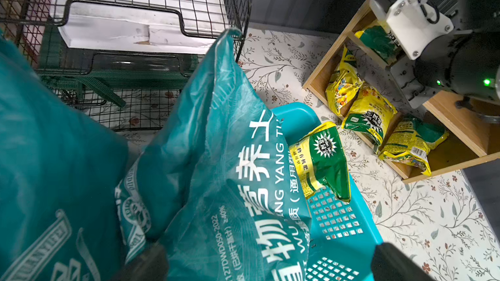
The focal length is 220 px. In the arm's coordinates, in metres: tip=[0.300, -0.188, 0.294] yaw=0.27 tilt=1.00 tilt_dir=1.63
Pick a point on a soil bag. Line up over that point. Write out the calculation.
Soil bag: pixel (225, 199)
Where the gripper would land: (240, 255)
Error right in the image ≈ -0.010 m
Error up in the image ≈ 0.035 m
Image right, in the arm's axes = (cos(yaw), sin(yaw)) = (cos(0.27), sin(0.27)) = (0.964, 0.267)
Image up, in the arm's axes = (-sin(yaw), cos(yaw)) = (-0.267, 0.964)
Move = error right × image right + error up × image up = -0.010 × (0.964, 0.267) + 0.035 × (-0.267, 0.964) = (-0.019, 0.031) m
New position = tip + move = (0.300, -0.188) + (-0.019, 0.031) = (0.281, -0.157) m
Distance to move = √((-0.019)² + 0.031²) = 0.036 m
Lined up before the move (within 0.02 m)? 0.036 ≥ 0.02, so no
